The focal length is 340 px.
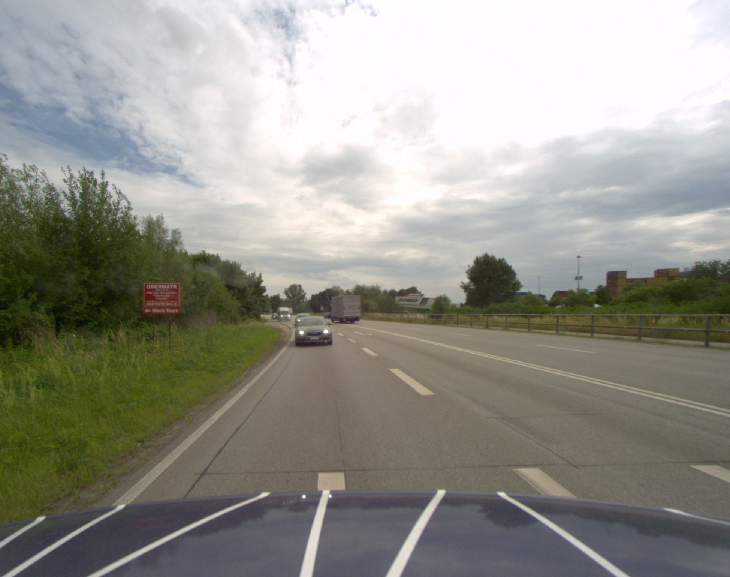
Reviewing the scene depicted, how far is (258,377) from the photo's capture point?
28.7ft

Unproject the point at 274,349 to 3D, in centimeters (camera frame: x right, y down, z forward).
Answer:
(-446, 296, 1586)

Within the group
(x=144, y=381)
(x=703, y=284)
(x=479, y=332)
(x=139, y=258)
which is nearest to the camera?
(x=144, y=381)

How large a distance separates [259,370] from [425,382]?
16.8 feet

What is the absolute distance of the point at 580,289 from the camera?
181 ft

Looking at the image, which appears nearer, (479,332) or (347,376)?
(347,376)

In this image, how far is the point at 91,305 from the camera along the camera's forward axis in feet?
40.3

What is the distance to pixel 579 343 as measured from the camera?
15.8 m

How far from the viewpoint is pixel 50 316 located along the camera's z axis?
12.0 meters

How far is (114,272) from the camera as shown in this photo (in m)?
14.3

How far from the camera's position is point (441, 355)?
12.5 meters

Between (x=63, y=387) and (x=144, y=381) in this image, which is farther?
(x=144, y=381)

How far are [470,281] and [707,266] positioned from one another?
32354 mm

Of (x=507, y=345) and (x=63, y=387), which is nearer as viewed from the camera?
(x=63, y=387)

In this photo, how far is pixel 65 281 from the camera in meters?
11.6

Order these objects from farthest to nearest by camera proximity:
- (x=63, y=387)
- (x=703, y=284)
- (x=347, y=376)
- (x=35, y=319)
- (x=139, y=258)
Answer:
(x=703, y=284), (x=139, y=258), (x=35, y=319), (x=347, y=376), (x=63, y=387)

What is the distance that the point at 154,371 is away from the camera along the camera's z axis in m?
7.58

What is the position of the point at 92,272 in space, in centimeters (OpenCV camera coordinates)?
(-1154, -68, 1327)

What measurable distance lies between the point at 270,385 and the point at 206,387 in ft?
4.74

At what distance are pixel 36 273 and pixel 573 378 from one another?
742 inches

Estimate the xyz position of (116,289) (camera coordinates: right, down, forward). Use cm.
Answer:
(-1030, 4, 1303)

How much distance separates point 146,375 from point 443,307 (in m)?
44.0

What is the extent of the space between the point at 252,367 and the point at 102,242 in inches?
334
